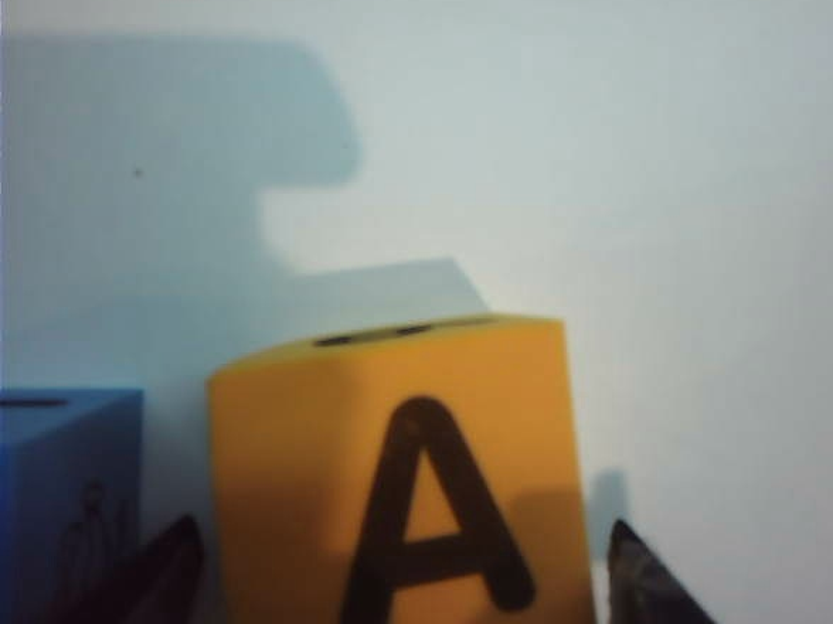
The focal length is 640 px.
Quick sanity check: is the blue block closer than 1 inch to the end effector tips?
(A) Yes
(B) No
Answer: (B)
